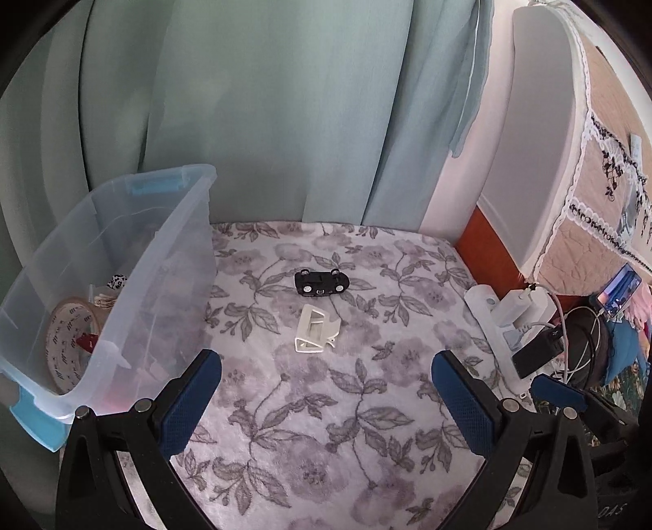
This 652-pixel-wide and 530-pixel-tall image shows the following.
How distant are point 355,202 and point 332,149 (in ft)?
0.35

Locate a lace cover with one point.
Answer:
(602, 170)

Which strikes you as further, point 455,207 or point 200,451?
point 455,207

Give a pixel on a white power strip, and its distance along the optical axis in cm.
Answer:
[495, 326], 28.9 cm

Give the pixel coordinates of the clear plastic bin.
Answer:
(122, 261)

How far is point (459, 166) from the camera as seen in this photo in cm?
38.1

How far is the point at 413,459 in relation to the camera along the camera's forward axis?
192 millimetres

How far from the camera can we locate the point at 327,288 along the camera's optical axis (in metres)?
0.32

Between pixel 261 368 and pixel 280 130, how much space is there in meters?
0.30

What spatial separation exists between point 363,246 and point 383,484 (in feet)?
1.17

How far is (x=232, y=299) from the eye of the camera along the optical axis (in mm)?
318

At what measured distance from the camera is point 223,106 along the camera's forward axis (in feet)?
0.81

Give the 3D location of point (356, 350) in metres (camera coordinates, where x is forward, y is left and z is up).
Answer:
(0.282, -0.038, -0.081)

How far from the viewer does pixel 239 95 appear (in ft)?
0.79

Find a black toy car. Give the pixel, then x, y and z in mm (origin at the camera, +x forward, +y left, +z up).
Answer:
[321,283], at (327, 3, -3)

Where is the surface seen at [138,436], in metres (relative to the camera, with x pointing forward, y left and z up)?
(0.047, 0.054, -0.045)

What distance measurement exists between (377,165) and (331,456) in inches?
14.85

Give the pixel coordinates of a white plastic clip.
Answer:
(315, 330)

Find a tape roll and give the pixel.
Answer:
(67,338)

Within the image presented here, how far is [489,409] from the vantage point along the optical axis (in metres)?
0.06

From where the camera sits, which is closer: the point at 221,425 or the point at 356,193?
the point at 221,425

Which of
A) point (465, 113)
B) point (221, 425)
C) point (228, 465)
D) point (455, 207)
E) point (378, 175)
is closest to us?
point (228, 465)

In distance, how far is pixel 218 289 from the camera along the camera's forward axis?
12.94 inches
